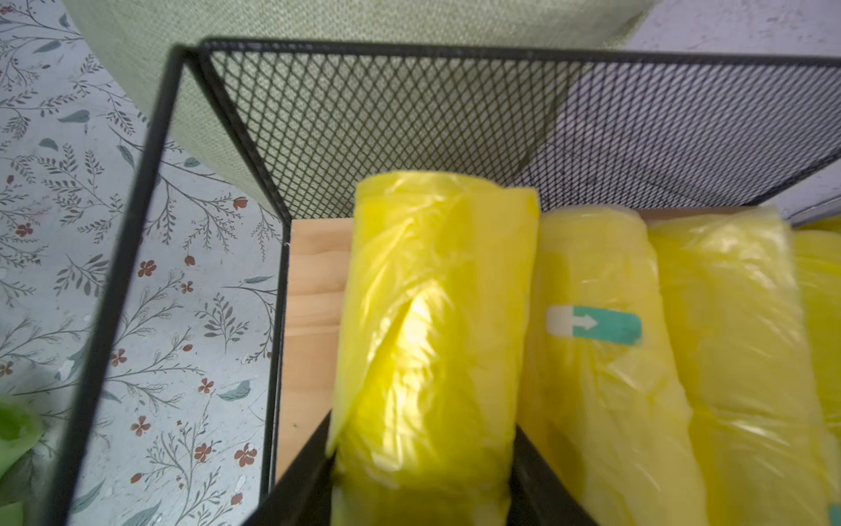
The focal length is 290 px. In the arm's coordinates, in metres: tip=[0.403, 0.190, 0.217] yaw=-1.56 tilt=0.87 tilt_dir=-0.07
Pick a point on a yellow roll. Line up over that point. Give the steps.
Yellow roll: at (445, 232)
Where the gripper would land: (398, 402)
Gap right in the image ≈ 0.001 m
Gap up in the image ≈ 0.042 m
Image right, in the arm's axes = (cos(yaw), sin(yaw)) = (cos(-1.56), sin(-1.56)) = (0.011, -1.000)
Image up, in the arm's axes = (-sin(yaw), cos(yaw)) = (1.000, 0.011)
Move = gap right × image right + gap up × image up = 0.001 × (0.011, -1.000) + 0.042 × (1.000, 0.011) = (0.042, -0.001) m
Target = tip + move = (0.403, 0.190) + (0.042, -0.001) = (0.445, 0.189) m
Length of the move = √(0.042² + (-0.001)²) = 0.042 m
Lined up to begin with (within 0.02 m)? 0.042 ≥ 0.02, so no
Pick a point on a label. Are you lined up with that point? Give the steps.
Label: at (570, 320)
Where the gripper would land: (398, 402)
Gap right in the image ≈ 0.052 m
Gap up in the image ≈ 0.031 m
Image right, in the arm's axes = (cos(yaw), sin(yaw)) = (cos(-1.56), sin(-1.56)) = (0.011, -1.000)
Image up, in the arm's axes = (-sin(yaw), cos(yaw)) = (1.000, 0.011)
Move = gap right × image right + gap up × image up = 0.052 × (0.011, -1.000) + 0.031 × (1.000, 0.011) = (0.032, -0.052) m
Target = tip + move = (0.403, 0.190) + (0.032, -0.052) = (0.435, 0.138) m
Length of the move = √(0.032² + (-0.052)²) = 0.061 m
Lined up (within 0.02 m)? 0.061 ≥ 0.02, so no
